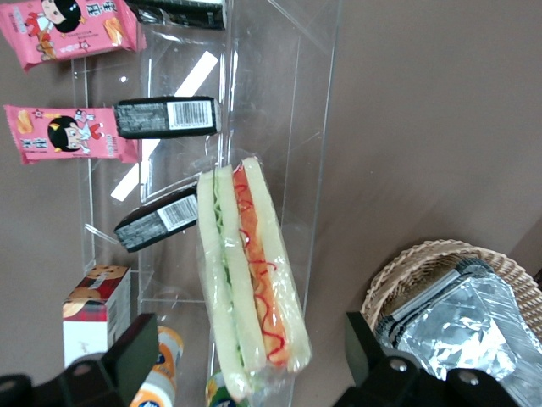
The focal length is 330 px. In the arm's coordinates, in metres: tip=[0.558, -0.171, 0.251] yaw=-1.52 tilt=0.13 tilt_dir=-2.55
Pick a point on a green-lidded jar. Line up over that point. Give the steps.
Green-lidded jar: pixel (218, 389)
Going straight down, the gripper lands at: (254, 275)
Error right in the picture ≈ -0.033 m
Error up in the picture ≈ -0.124 m
Picture right, in the arm's axes = (cos(yaw), sin(yaw)) = (cos(-1.52), sin(-1.52)) = (0.051, -0.999)
Picture up, in the arm's axes = (-sin(yaw), cos(yaw)) = (0.999, 0.051)
Move = error right × picture right + error up × picture up = -0.033 × (0.051, -0.999) + (-0.124) × (0.999, 0.051) = (-0.126, 0.027) m
Goal = tip + move = (0.558, -0.171) + (-0.126, 0.027) = (0.432, -0.144) m
Length of the move = √((-0.126)² + 0.027²) = 0.129 m
Lined up to begin with (within 0.02 m)? 0.129 ≥ 0.02, so no
